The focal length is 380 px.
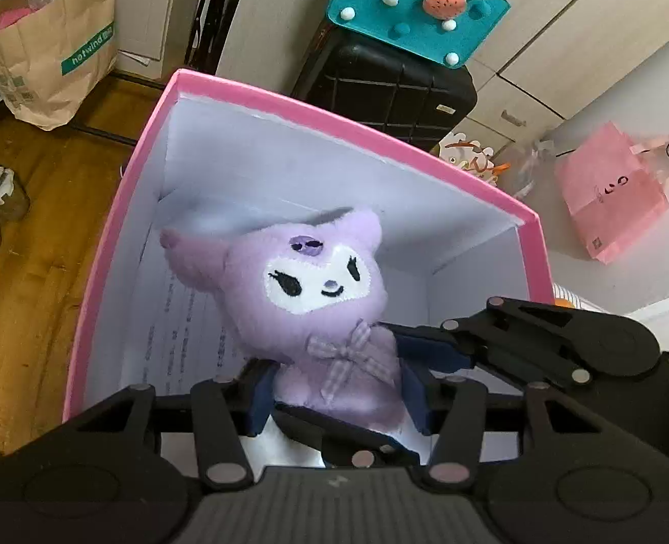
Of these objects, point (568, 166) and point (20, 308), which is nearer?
point (20, 308)

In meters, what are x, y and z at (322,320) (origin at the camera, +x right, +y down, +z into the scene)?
(-0.005, 0.018, 0.140)

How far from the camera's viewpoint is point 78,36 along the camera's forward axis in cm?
54.3

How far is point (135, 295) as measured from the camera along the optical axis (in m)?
0.18

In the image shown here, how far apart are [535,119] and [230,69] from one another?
0.92 m

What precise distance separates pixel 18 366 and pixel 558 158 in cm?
152.6

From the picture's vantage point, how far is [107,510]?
1.70 inches

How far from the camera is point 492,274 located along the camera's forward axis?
0.22 metres

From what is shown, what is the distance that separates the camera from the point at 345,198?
0.20 meters

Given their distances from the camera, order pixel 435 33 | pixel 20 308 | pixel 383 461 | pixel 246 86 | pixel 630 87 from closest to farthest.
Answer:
1. pixel 383 461
2. pixel 246 86
3. pixel 435 33
4. pixel 20 308
5. pixel 630 87

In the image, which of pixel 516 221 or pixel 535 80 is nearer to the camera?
pixel 516 221

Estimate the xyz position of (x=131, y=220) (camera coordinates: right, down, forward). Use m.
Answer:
(-0.074, -0.019, 0.125)

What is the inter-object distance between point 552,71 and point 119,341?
1.14m

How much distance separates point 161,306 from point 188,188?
6.6 cm

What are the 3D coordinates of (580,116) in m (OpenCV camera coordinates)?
(0.784, -0.496, 0.953)

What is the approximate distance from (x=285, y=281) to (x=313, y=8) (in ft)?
2.68

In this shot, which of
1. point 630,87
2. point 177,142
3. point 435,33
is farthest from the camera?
point 630,87

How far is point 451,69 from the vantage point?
0.70 meters

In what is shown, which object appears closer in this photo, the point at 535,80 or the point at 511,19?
the point at 511,19

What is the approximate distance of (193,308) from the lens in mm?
199

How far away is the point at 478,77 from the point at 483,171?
0.32m

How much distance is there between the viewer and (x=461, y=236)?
22.4 cm

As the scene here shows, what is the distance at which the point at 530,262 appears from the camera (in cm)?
19.7
